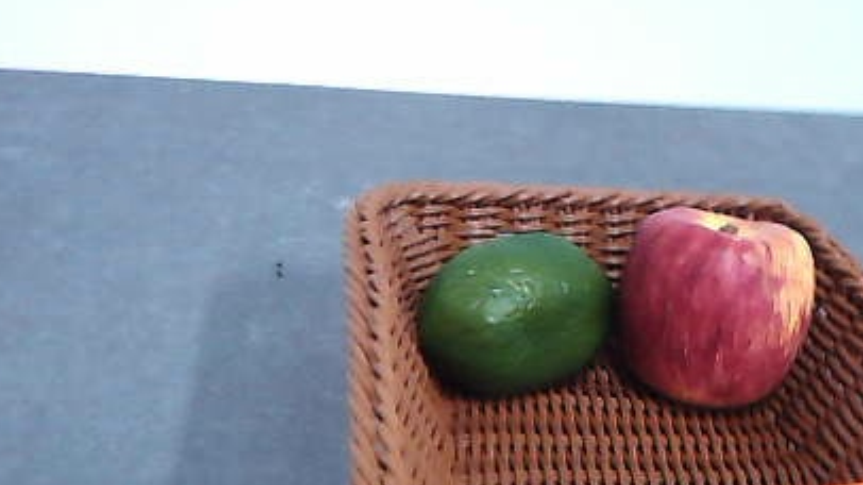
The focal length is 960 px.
If x were measured leftward from the right edge, which of the red-yellow apple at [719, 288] and the image centre would have the higher x, the object or the centre?
The centre.
Splitting the picture with one vertical line so the green lime-like fruit at [515, 309] and the red-yellow apple land on different sides, which side gets the green lime-like fruit at [515, 309]: left or right?
Left.
